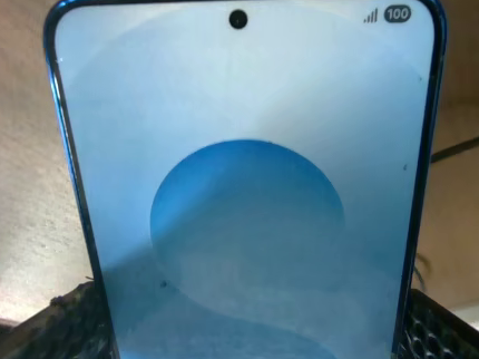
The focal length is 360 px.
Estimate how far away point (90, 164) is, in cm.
7.8
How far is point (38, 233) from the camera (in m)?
0.23
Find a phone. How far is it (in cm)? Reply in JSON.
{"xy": [245, 95], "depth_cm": 7.2}
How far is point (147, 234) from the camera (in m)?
0.08
